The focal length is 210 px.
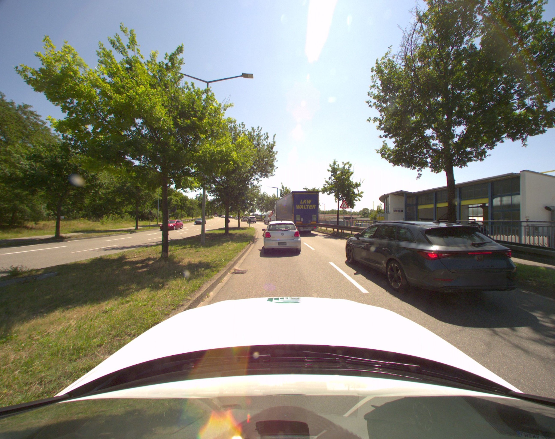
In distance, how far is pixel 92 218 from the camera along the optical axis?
113 feet

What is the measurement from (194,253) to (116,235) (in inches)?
770

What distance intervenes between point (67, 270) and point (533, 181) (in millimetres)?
29441

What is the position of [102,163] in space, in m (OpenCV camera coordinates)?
(-4.89, -1.48, 5.67)

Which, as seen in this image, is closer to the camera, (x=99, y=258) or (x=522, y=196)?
(x=99, y=258)

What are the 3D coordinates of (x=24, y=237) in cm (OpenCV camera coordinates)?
(-2234, 165, 1809)

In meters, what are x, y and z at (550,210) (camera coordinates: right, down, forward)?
(22.18, -0.63, 17.12)

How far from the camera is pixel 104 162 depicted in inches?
226

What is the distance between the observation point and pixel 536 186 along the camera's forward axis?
56.3 ft

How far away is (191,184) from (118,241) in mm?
11710

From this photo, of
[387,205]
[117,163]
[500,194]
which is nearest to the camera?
[117,163]

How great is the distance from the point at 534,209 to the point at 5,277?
30.2 m

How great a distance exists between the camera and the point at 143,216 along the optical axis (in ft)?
156

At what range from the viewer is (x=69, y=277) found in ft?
17.4

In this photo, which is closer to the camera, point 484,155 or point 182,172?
point 182,172

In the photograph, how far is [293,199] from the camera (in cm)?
1914

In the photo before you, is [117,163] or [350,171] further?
[350,171]

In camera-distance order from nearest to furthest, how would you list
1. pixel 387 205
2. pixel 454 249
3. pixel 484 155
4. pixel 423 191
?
pixel 454 249 → pixel 484 155 → pixel 423 191 → pixel 387 205

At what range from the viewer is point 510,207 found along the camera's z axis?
18.2 m

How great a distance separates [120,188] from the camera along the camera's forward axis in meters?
25.5

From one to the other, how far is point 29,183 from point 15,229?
1070cm

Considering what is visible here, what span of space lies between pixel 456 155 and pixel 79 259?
1475 centimetres

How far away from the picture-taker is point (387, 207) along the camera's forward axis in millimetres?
33595
